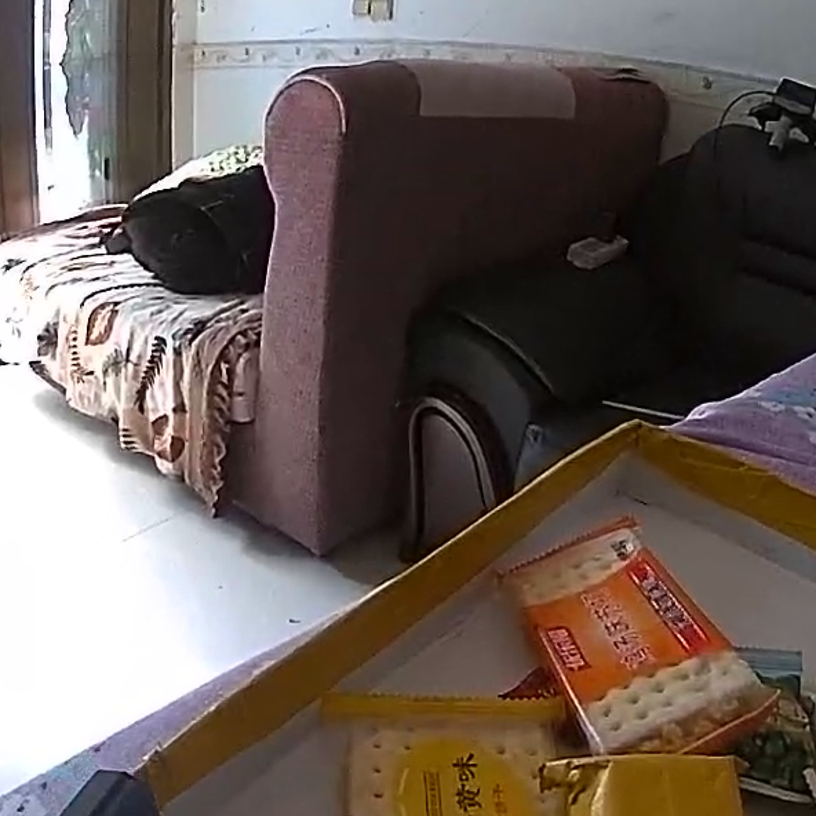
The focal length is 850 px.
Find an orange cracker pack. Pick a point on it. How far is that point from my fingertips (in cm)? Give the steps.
Where the fingertips would meet: pixel (514, 749), depth: about 13.1 cm
Orange cracker pack: pixel (645, 671), depth: about 27.5 cm
Forward = object depth - fingertip depth = 27.5 - 13.1 = 14.4 cm
Right of the fingertips: about 4.3 cm
Down from the fingertips: about 1.3 cm
Distance = sqrt(forward^2 + right^2 + down^2) = sqrt(14.4^2 + 4.3^2 + 1.3^2) = 15.1 cm
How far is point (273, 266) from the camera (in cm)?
136.8
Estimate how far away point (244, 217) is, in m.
1.732
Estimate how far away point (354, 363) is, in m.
1.432
